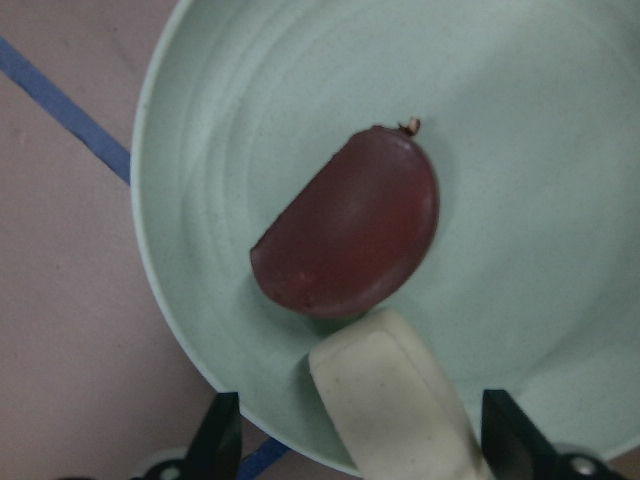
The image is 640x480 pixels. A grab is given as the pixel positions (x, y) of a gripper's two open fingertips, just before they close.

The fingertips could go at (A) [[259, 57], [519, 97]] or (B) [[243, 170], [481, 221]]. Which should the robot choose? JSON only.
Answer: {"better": "B", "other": "slips"}

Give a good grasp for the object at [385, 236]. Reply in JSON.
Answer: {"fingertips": [[286, 152], [426, 281]]}

